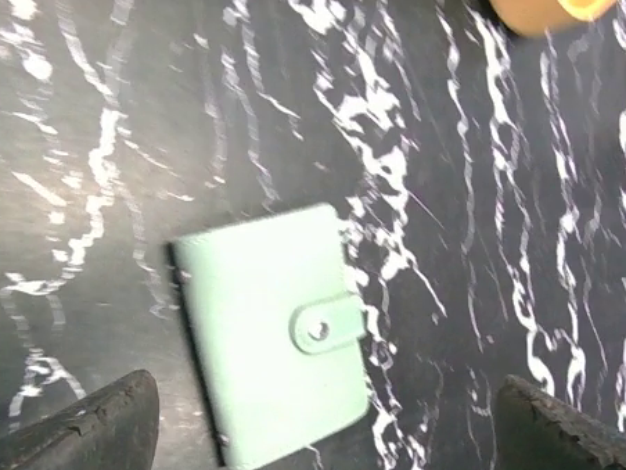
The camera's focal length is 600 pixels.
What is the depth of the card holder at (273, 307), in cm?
26.7
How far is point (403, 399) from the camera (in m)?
0.330
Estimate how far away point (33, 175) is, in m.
0.220
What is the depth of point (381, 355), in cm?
31.9
